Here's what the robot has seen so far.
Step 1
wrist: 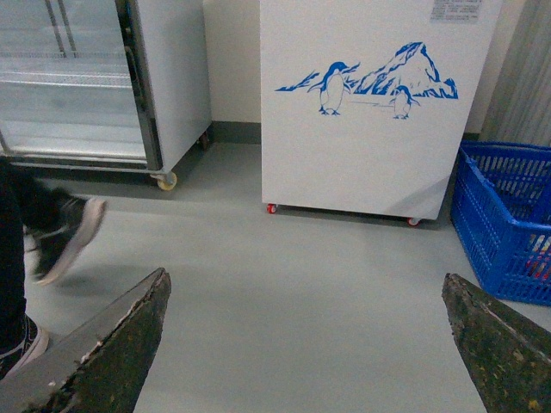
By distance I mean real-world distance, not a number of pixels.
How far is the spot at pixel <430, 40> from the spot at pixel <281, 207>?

59.1 centimetres

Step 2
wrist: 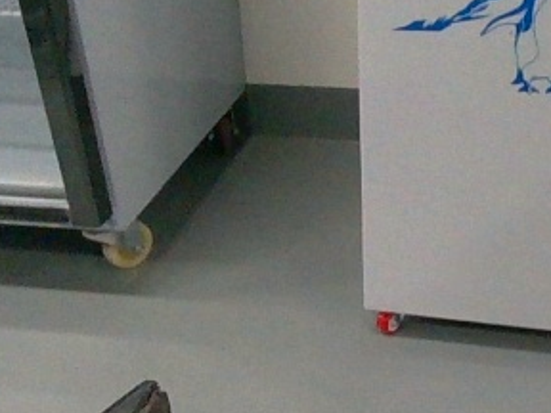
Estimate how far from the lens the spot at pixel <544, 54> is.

68.0 centimetres

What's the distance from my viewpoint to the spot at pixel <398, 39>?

71.7 centimetres

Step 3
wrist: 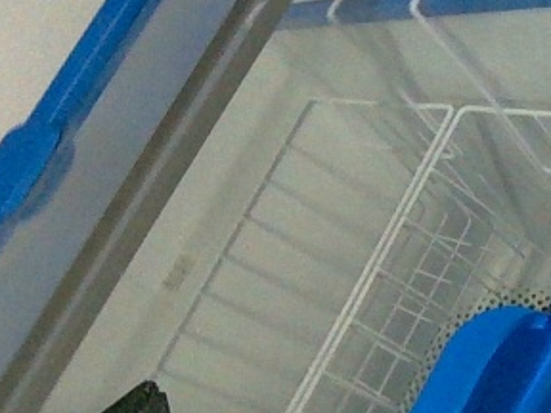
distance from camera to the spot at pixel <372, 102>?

66.1 centimetres

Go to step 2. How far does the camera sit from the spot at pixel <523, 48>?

68.5 centimetres

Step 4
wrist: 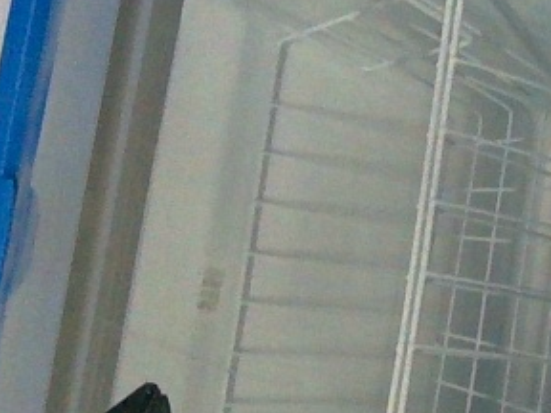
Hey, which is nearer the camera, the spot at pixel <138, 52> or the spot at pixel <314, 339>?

the spot at pixel <138, 52>

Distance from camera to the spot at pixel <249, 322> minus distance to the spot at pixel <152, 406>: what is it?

51.7 centimetres

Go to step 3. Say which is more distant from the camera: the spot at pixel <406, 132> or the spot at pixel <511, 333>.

the spot at pixel <406, 132>

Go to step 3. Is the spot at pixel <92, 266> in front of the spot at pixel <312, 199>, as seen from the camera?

yep

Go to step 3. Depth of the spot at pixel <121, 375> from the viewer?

69.5 centimetres

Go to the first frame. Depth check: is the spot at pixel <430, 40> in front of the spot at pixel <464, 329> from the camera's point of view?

nope

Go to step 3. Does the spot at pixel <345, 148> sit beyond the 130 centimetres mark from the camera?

nope

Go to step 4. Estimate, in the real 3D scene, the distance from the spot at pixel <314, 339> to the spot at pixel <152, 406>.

54.8 centimetres

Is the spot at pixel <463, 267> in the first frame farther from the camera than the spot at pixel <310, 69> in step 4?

yep

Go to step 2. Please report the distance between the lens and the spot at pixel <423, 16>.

69.8 centimetres

